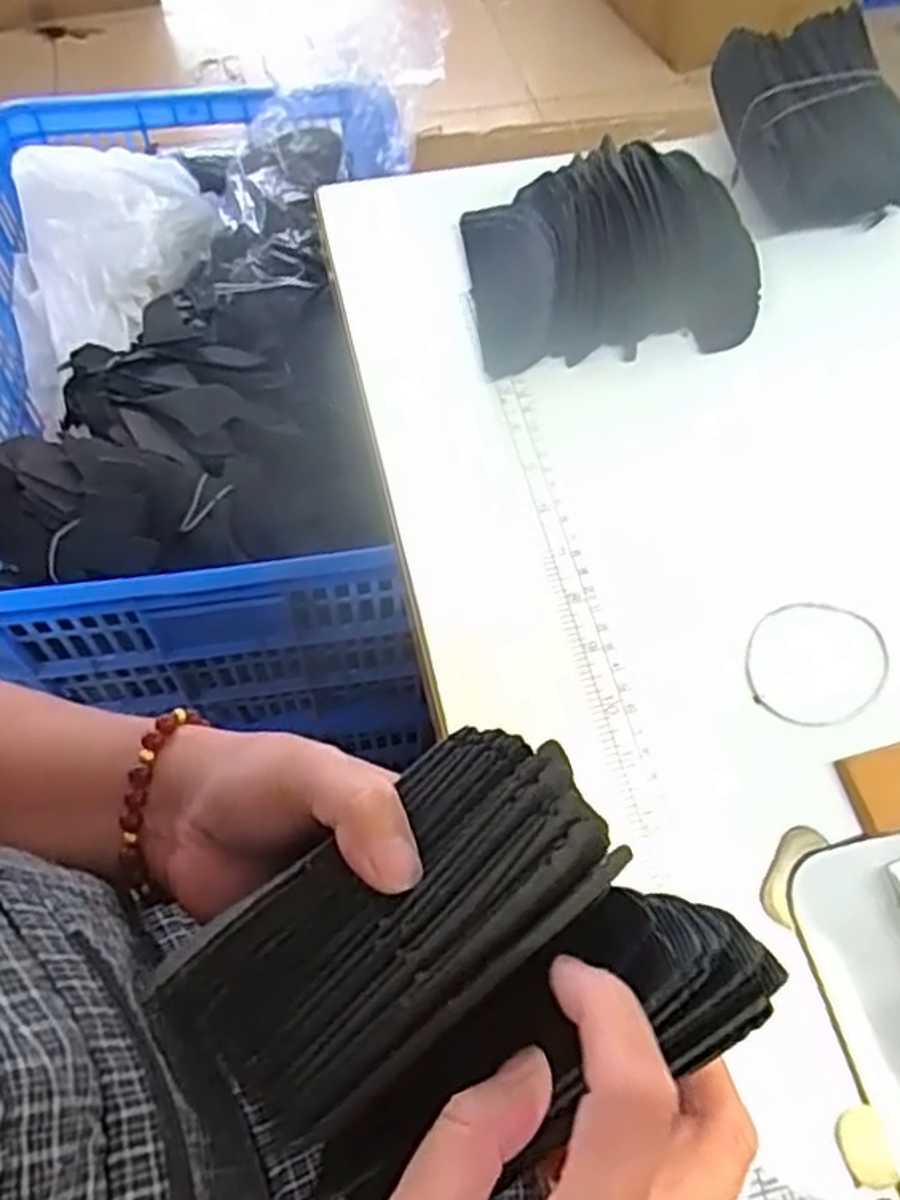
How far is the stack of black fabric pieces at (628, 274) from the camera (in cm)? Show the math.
Edges: (464, 256), (758, 258)
Real size ≈ 16.2 cm
Apparent size = √((758 - 464)² + (258 - 256)²) = 294 px
Focal length ≈ 890 px
Distance = focal length × real size / apparent size = 890 × 16.2 / 294 = 49.0 cm
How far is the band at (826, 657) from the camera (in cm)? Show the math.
Edges: (743, 665), (891, 665)
Real size ≈ 6.4 cm
Apparent size = 891 - 743 = 148 px
Distance = focal length × real size / apparent size = 890 × 6.4 / 148 = 38.5 cm
